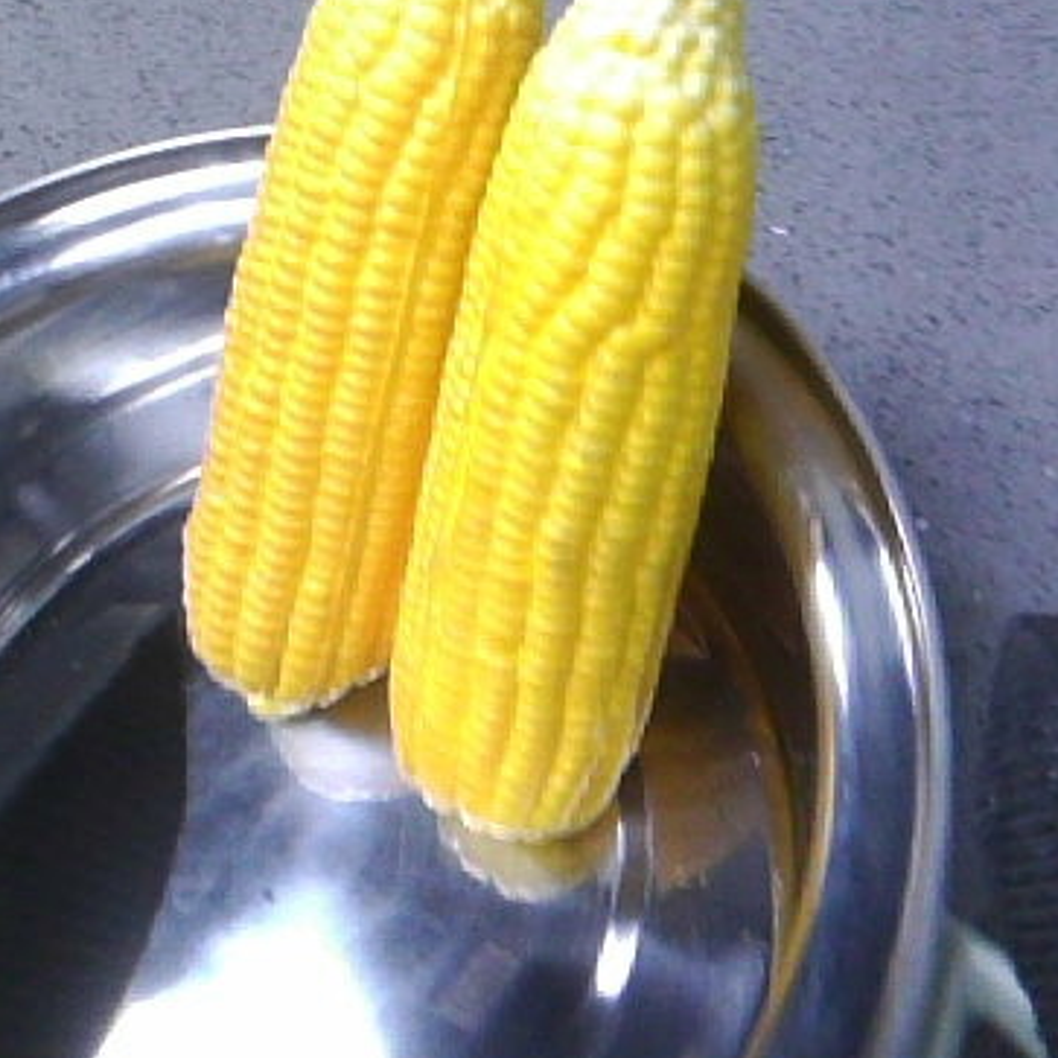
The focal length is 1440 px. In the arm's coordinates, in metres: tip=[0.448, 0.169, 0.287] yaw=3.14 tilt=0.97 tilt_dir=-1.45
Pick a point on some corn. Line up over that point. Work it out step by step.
Corn: pixel (426, 24)
Going straight down, the gripper lands at: (739, 1054)
Offset right in the picture ≈ -0.036 m
Offset up in the picture ≈ 0.133 m
Picture right, in the arm's axes = (cos(yaw), sin(yaw)) = (cos(3.14), sin(3.14)) = (-1.000, 0.002)
Picture up, in the arm's axes = (-sin(yaw), cos(yaw)) = (-0.002, -1.000)
Move = offset right * picture right + offset up * picture up = -0.036 * (-1.000, 0.002) + 0.133 * (-0.002, -1.000) = (0.036, -0.133) m
New position = tip + move = (0.448, 0.169) + (0.036, -0.133) = (0.484, 0.036) m
Length of the move = sqrt(0.036^2 + (-0.133)^2) = 0.138 m
Lined up already (within 0.02 m)? 0.138 >= 0.02, so no
